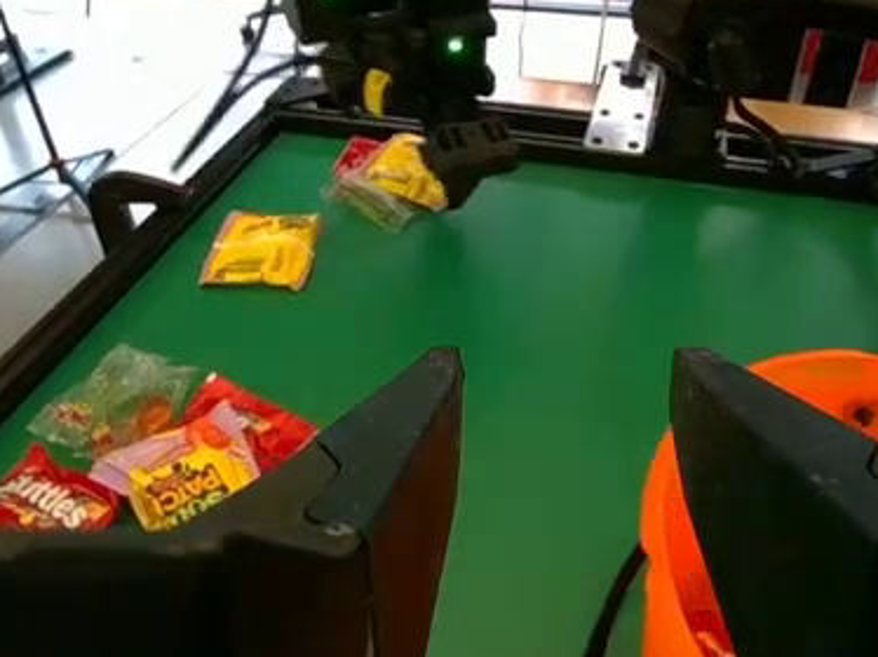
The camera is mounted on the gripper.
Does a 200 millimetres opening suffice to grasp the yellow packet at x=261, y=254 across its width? Yes
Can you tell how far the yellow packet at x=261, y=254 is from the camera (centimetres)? Around 52.8 centimetres
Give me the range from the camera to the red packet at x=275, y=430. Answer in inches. Around 15.9 inches
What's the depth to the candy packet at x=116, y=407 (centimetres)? Around 41.5 centimetres
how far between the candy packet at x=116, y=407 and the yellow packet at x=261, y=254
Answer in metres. Around 0.149 metres
